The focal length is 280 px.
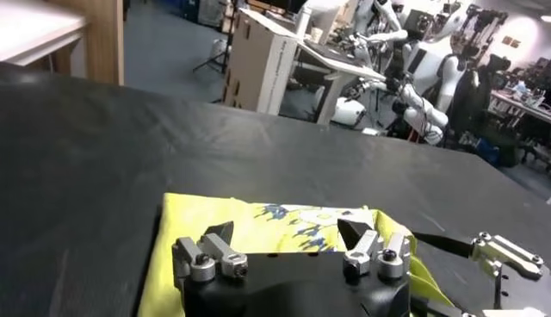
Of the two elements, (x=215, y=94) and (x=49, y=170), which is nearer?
(x=49, y=170)

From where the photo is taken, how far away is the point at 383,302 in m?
0.135

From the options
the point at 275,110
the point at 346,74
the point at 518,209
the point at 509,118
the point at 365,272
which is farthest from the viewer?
the point at 509,118

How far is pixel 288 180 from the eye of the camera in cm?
42.9

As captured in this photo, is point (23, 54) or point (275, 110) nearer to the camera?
point (23, 54)

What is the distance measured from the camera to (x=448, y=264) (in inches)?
14.59

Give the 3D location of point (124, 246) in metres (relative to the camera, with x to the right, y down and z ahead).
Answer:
(-0.140, 0.081, 0.259)

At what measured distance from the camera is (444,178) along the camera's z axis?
60.5cm

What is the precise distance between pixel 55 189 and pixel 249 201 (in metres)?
0.210

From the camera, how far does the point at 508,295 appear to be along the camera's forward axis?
24.0 centimetres

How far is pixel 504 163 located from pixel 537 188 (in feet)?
1.372

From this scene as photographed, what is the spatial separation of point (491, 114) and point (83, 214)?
3.936 meters

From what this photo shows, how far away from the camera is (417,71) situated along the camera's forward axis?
1.907 metres

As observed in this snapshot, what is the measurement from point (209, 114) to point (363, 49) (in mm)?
2509

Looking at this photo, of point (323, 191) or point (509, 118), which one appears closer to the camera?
point (323, 191)

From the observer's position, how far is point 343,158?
547 millimetres

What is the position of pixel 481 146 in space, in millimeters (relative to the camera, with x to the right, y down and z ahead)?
(2287, -148, 3106)

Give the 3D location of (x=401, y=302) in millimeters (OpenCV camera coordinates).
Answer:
(66, 75, 148)

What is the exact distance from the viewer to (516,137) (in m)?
2.940

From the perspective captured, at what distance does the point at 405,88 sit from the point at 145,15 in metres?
4.974

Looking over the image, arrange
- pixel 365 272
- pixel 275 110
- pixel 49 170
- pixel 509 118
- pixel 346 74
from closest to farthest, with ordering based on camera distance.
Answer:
pixel 365 272 → pixel 49 170 → pixel 275 110 → pixel 346 74 → pixel 509 118

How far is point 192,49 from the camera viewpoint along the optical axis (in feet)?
13.068

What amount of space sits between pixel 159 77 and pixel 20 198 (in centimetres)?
280.0
